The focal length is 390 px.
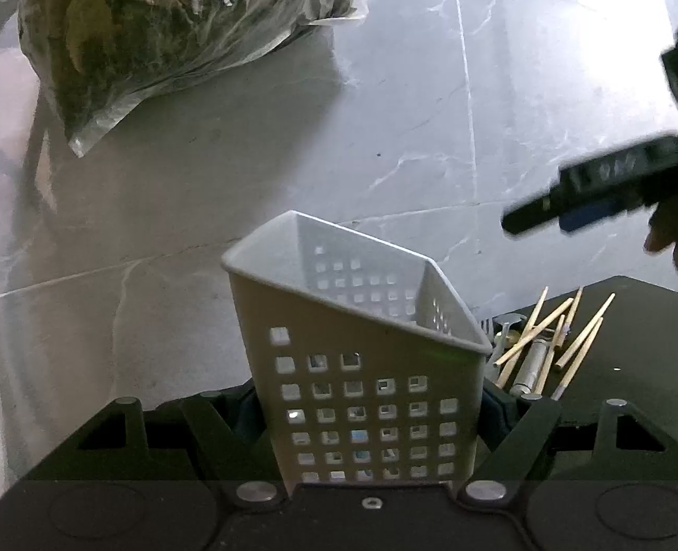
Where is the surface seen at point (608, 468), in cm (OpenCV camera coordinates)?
(5.2, 3.8, 5.7)

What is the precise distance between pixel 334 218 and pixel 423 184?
10.4 centimetres

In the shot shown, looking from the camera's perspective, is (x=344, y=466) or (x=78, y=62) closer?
(x=344, y=466)

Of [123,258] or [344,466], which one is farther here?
[123,258]

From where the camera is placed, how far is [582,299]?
0.473 meters

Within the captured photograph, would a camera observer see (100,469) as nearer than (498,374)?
Yes

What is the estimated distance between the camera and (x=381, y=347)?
10.7 cm

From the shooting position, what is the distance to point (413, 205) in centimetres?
40.4

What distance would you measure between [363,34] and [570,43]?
333 mm

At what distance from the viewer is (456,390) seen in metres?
0.108

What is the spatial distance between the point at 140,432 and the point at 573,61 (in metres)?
0.626

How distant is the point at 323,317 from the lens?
0.350 feet

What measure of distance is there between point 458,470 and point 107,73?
262 mm

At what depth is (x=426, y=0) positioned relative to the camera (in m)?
0.350

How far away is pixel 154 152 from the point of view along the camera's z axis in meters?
0.318

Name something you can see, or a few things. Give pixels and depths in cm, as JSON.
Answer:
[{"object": "black mat", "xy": [655, 369], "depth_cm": 29.3}, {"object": "white perforated utensil holder", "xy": [357, 353], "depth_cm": 10.9}]

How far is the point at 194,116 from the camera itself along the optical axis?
32.0cm

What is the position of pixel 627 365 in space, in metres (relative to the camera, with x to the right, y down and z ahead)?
(0.291, 0.091, 0.312)
